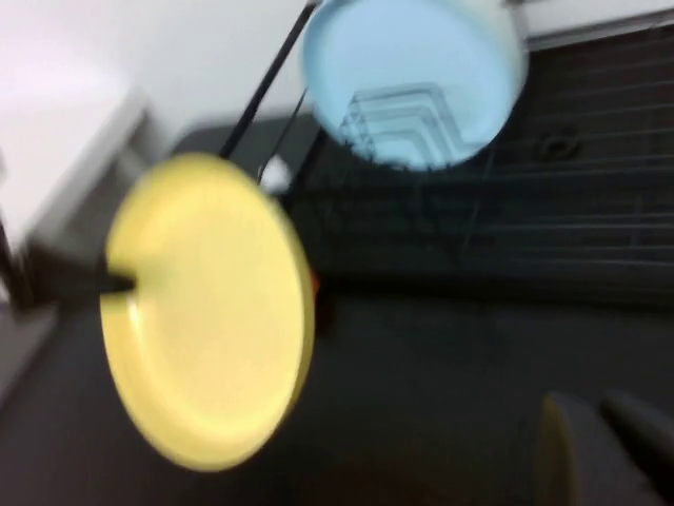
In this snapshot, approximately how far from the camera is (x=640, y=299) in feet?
1.52

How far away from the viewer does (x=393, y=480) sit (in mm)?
466

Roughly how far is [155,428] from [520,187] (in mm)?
352

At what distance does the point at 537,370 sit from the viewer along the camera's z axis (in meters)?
0.47

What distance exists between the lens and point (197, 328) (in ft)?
1.41

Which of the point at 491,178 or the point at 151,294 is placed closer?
the point at 151,294

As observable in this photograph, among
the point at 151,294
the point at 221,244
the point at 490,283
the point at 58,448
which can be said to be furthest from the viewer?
the point at 58,448

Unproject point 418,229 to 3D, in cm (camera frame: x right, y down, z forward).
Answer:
(7.5, -3.4, 57.1)

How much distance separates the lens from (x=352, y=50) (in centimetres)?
56.8

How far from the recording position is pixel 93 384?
2.119 feet

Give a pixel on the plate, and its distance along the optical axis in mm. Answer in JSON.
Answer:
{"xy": [205, 306], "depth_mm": 421}

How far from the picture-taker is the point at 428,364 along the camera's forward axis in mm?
505

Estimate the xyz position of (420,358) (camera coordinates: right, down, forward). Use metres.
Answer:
(0.069, 0.073, 0.510)

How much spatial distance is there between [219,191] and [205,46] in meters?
0.52

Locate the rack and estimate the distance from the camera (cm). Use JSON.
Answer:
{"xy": [590, 211], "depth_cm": 50.9}

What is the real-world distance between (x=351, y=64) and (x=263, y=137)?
21.4 centimetres

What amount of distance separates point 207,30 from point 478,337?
1.818 ft

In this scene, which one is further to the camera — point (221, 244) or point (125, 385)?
point (125, 385)

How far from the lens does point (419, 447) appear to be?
1.545ft
